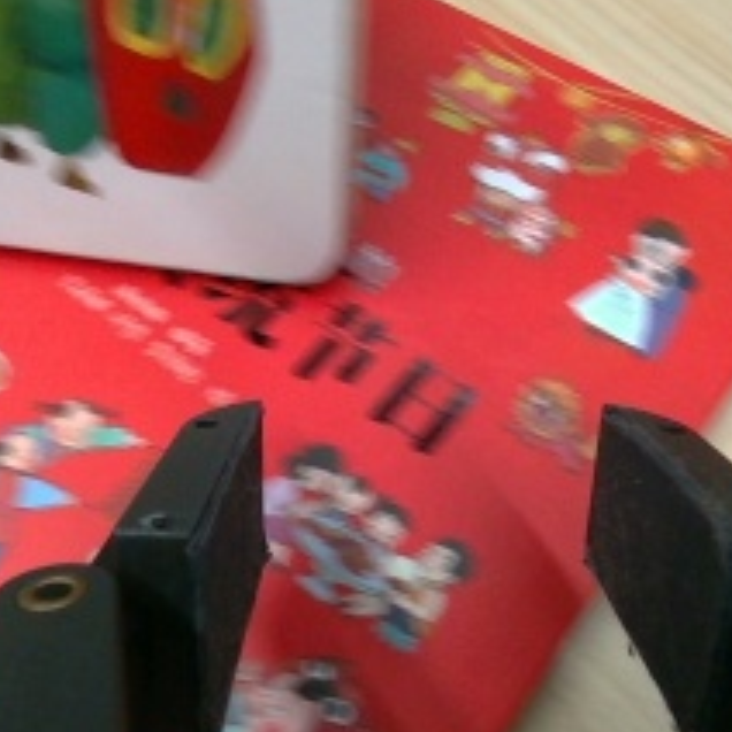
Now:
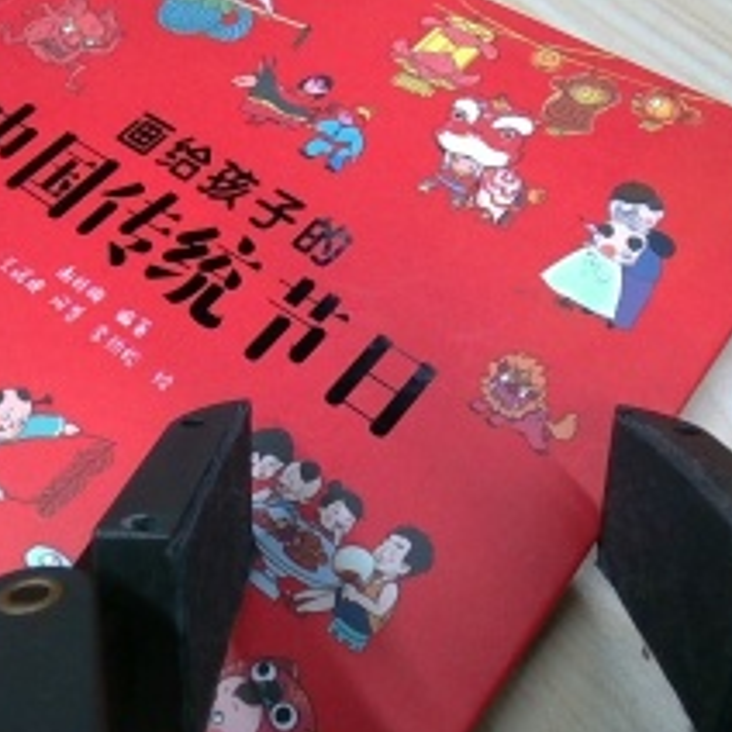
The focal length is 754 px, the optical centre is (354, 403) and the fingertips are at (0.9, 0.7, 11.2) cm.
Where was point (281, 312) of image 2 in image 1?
[330, 334]
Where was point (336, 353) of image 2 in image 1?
[382, 375]
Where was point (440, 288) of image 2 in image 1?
[478, 315]
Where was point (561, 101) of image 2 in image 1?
[591, 140]
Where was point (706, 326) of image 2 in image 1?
[723, 354]
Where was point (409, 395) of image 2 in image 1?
[449, 415]
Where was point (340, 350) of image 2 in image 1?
[386, 371]
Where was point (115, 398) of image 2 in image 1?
[176, 412]
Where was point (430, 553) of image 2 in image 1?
[471, 563]
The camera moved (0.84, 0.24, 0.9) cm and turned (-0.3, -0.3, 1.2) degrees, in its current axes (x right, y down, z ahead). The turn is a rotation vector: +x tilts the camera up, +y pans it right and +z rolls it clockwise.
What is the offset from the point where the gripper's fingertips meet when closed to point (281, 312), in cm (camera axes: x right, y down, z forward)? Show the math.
Match in image 1: (330, 334)
Lens distortion: small
With the camera's turn undone = (330, 334) rotated by (0.3, 0.3, -1.2) degrees = (332, 331)
Parallax in x = 332 - 281 = 51 px
Pixels from centre = 332 - 354 = -22 px
Depth = (focal length · move right - pixels from centre · move ahead) / parallax = (754 · 0.84 - (-22) · 0.9) / 51 = (633.36 - (-19.8)) / 51 = 653.16 / 51 = 12.8 cm
Right of the camera = (x - centre x) · depth / focal length = (281 - 354) · 12.8 / 754 = -1.2 cm
Down from the camera = (y - centre y) · depth / focal length = (312 - 403) · 12.8 / 754 = -1.5 cm
From the fingertips = (right, down, depth) - fingertips = (-1.2, -1.5, 12.8) - (0.9, 0.7, 11.2) = (-2.1, -2.2, 1.6) cm
Would the fingertips close on that exact spot? no
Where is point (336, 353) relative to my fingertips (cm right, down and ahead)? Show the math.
Match in image 1: (382, 375)
Lens distortion: small
With the camera's turn undone = (382, 375) rotated by (0.3, 0.3, -1.2) degrees = (385, 370)
Parallax in x = 385 - 336 = 49 px
Pixels from centre = 385 - 354 = 31 px
Depth = (focal length · move right - pixels from centre · move ahead) / parallax = (754 · 0.84 - 31 · 0.9) / 49 = (633.36 - 27.9) / 49 = 605.46 / 49 = 12.4 cm
Right of the camera = (x - centre x) · depth / focal length = (336 - 354) · 12.4 / 754 = -0.3 cm
Down from the camera = (y - centre y) · depth / focal length = (353 - 403) · 12.4 / 754 = -0.8 cm
From the fingertips = (right, down, depth) - fingertips = (-0.3, -0.8, 12.4) - (0.9, 0.7, 11.2) = (-1.2, -1.5, 1.2) cm
Would the fingertips close on that exact spot? maybe
